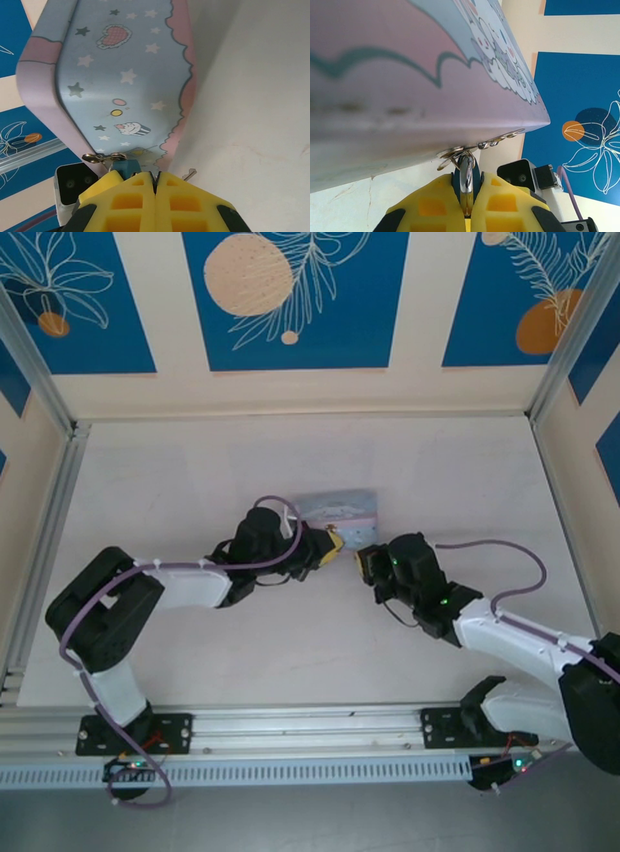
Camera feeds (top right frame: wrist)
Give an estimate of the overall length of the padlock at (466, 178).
2.2 centimeters
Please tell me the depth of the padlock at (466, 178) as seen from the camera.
7.3 centimeters
